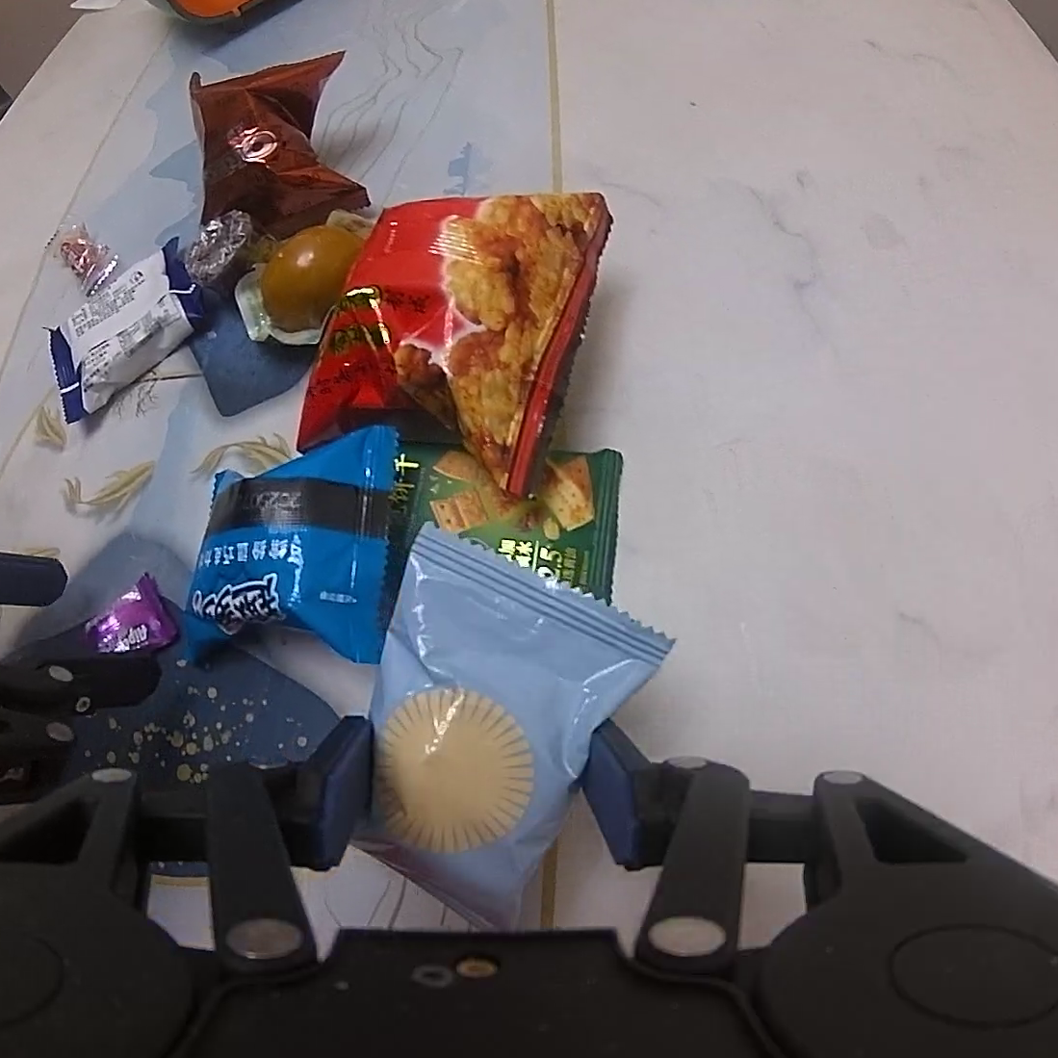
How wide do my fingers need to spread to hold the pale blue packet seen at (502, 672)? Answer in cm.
4.6 centimetres

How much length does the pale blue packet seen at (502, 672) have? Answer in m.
0.067 metres

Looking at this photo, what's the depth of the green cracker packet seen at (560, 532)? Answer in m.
0.212 metres

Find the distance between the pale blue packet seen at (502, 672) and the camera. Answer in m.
0.140 metres

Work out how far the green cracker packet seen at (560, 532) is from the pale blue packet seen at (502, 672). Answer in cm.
8.0 centimetres

